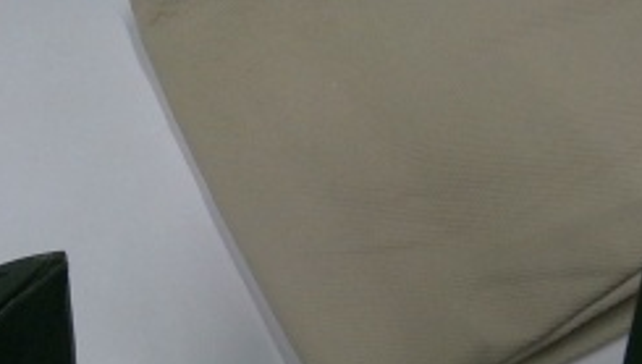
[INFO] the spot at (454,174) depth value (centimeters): 16
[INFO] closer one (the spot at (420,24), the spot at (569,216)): spot at (569,216)
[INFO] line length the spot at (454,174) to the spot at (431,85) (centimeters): 3
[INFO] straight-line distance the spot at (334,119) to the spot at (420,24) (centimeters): 5
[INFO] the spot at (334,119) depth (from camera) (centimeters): 18
